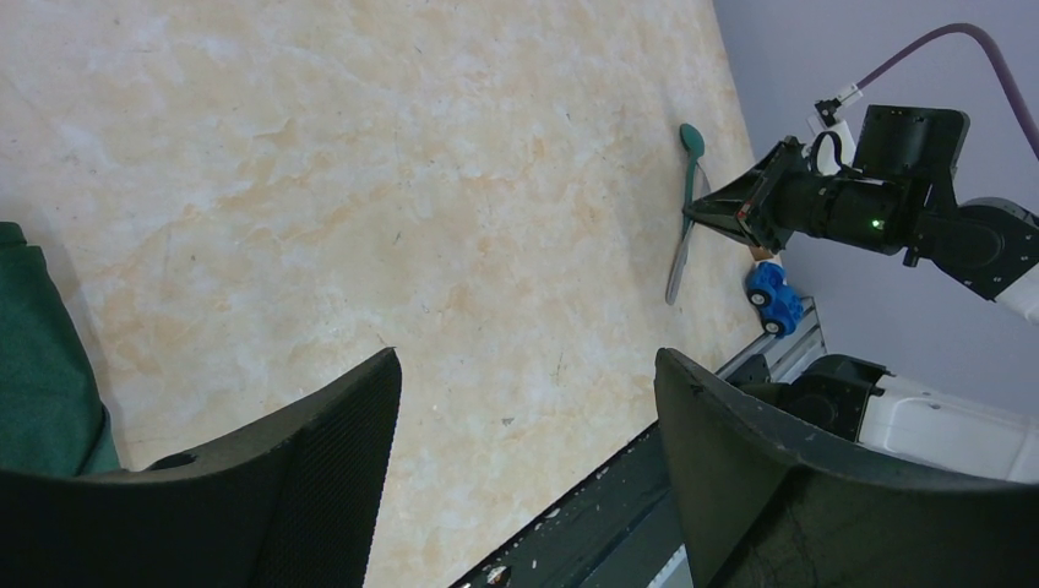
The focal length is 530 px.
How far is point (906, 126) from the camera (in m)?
0.41
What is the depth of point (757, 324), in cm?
68.5
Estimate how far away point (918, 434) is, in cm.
44.9
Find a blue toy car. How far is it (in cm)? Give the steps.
Position in the image: (774, 298)
Edge pixels: (756, 263), (792, 332)
Apparent size = sqrt((792 - 756)^2 + (332 - 263)^2) = 78 px
Real size ≈ 10.1 cm
Distance = focal length * real size / apparent size = 530 * 10.1 / 78 = 68.6 cm
